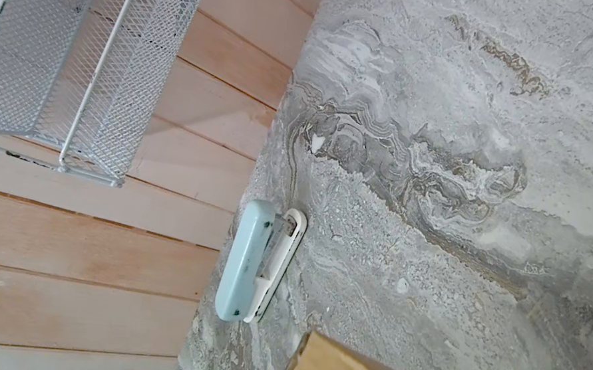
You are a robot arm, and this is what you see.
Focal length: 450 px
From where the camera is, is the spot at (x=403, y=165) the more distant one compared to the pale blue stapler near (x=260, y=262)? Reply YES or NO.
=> NO
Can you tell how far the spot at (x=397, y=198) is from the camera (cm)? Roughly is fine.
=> Close to 34 cm.
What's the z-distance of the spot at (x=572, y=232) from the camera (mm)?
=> It's about 220 mm away.
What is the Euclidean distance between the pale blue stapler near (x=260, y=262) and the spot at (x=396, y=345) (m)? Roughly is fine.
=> Straight line: 0.16 m.
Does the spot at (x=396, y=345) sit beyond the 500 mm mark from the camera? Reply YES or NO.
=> NO
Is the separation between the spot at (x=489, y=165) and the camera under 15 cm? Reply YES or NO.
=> NO
